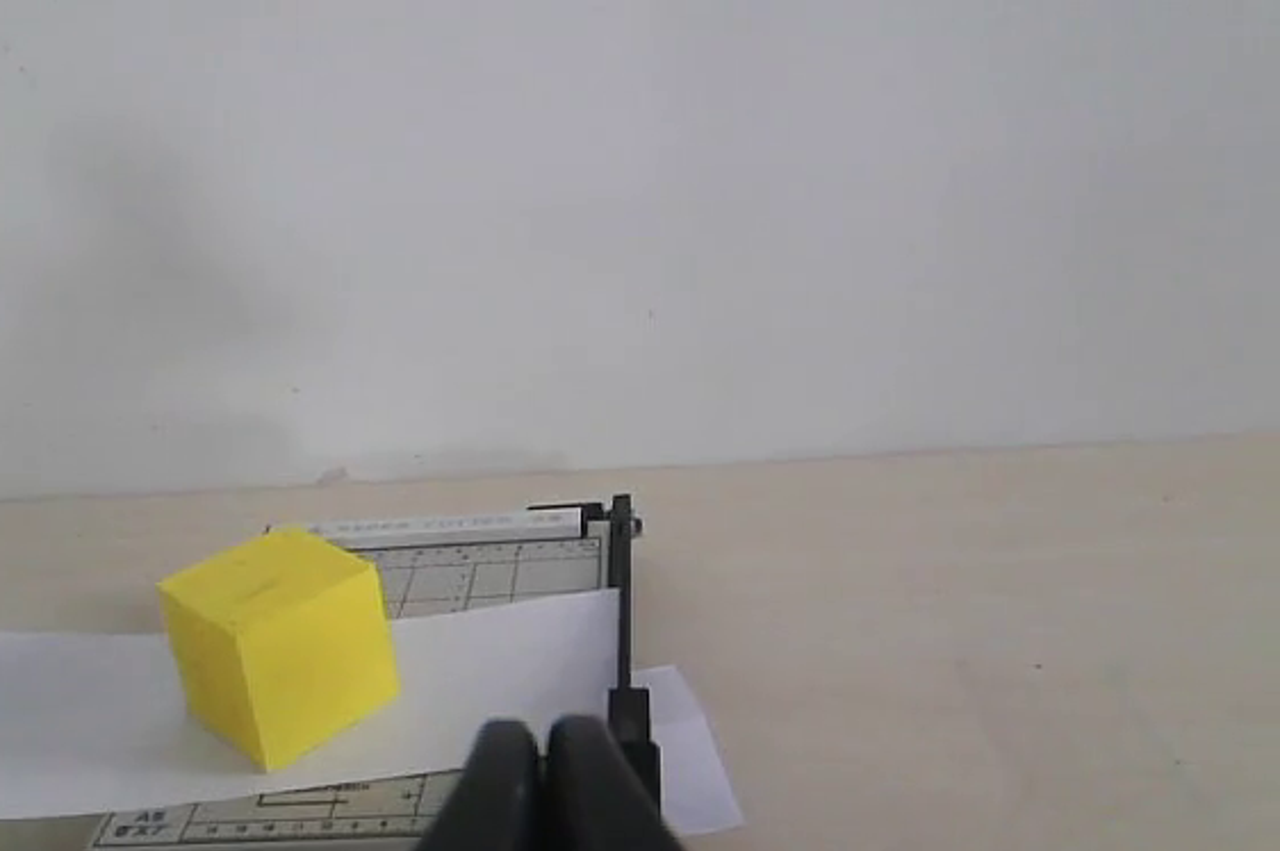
If the wrist turned the camera toward the cube at column 281, row 638, would it be turning left or right? Answer: left
Sorting the image centre and the paper at column 78, row 726 by x descending, which comes first, the object or the centre? Answer: the centre
From which side should air be blown at the paper at column 78, row 726 to move it toward the photo's middle, left or right? Answer: left
